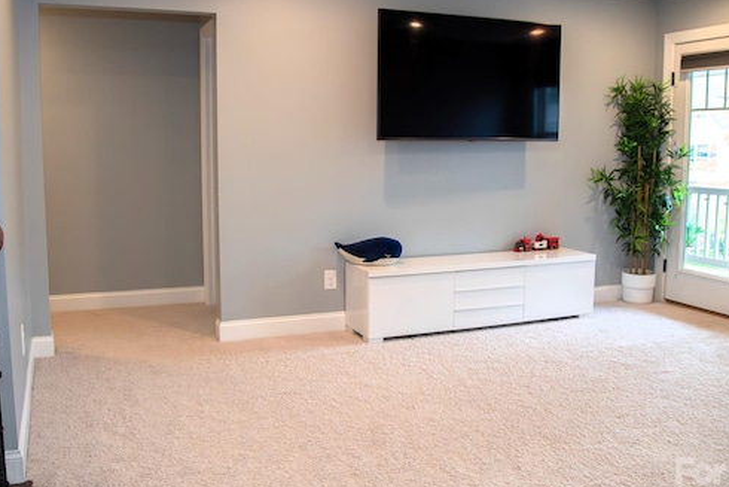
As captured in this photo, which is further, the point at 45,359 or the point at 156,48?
the point at 156,48

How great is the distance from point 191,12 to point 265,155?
97cm

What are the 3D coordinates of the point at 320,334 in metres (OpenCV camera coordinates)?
(-0.29, 0.59, 4.78)

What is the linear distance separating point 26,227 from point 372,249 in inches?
80.6

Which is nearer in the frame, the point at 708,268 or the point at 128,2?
the point at 128,2

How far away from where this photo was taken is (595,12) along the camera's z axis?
18.1 feet

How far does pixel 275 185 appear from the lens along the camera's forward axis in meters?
4.63

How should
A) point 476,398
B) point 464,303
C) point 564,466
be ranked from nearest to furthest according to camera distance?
point 564,466
point 476,398
point 464,303

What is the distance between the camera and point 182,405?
3.50 meters

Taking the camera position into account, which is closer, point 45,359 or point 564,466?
point 564,466

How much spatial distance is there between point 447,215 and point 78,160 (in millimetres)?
2733

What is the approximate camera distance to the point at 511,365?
4164 millimetres

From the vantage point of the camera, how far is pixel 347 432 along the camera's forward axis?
3214 mm

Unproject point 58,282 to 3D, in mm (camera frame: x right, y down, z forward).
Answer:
(-2270, 287, 5389)

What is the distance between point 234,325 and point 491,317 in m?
1.71

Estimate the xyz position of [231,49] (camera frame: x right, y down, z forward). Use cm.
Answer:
(-81, -118, 443)

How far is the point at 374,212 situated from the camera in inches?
194

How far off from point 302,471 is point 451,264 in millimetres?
2247

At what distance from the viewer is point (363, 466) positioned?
2.89 m

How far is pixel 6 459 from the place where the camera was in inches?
106

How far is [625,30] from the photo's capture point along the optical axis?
5647 mm

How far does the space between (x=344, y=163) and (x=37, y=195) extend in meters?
1.88

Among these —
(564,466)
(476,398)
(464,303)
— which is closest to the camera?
(564,466)
